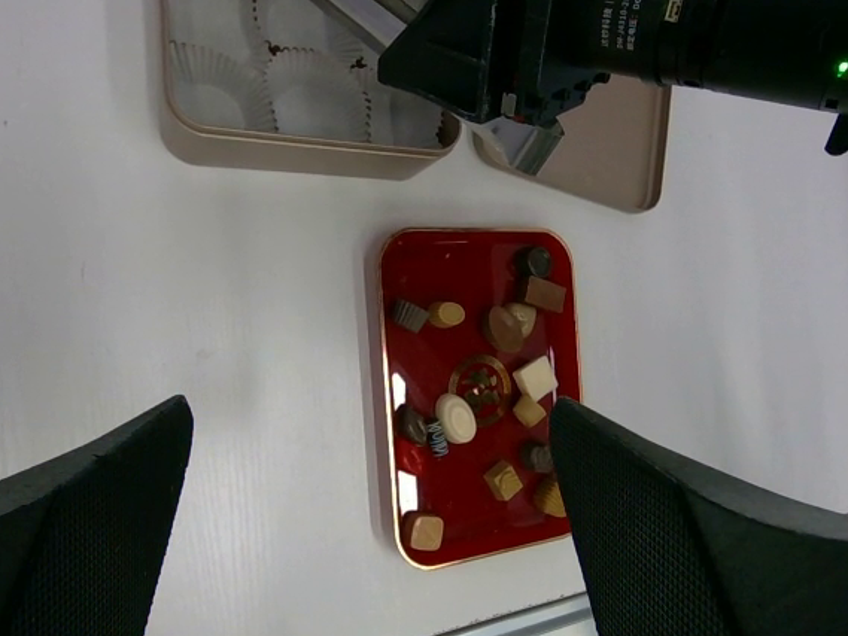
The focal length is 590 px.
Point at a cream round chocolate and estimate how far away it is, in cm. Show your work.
Position in the image: (459, 422)
Endpoints: (446, 394), (467, 443)
Span in pixels = sqrt((467 - 446)**2 + (443 - 394)**2) = 53 px
True span ~ 3.9 cm
Distance from the camera = focal length * true span / span in pixels = 590 * 3.9 / 53 = 43.4 cm
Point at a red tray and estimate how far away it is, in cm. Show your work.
Position in the image: (426, 265)
Endpoints: (471, 231), (494, 553)
Span in pixels = sqrt((494 - 471)**2 + (553 - 231)**2) = 323 px
True span ~ 23.9 cm
Distance from the camera = focal length * true span / span in pixels = 590 * 23.9 / 323 = 43.7 cm
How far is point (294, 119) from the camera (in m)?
0.393
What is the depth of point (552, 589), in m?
0.468
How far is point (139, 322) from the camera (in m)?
0.356
